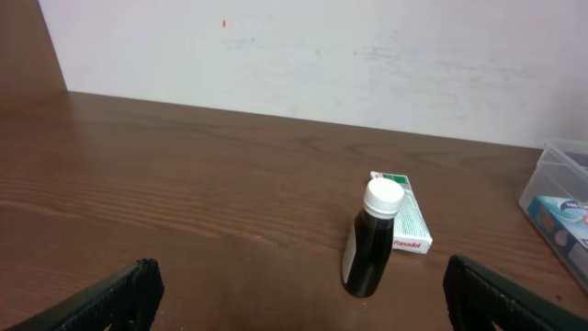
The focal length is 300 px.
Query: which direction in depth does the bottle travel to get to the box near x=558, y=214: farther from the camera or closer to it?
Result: farther
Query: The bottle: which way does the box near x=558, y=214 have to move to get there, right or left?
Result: left
